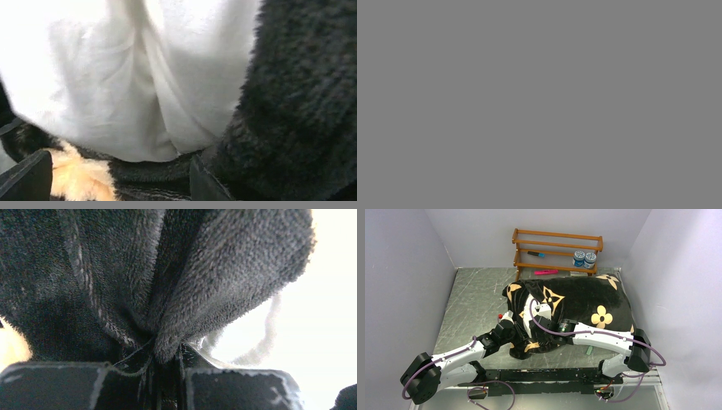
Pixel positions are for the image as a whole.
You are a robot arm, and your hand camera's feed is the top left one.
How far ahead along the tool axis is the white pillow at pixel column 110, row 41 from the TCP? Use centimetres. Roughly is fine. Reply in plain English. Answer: Measured along the approach axis, the fingertips are short of the white pillow at pixel column 110, row 41 by 1 centimeter.
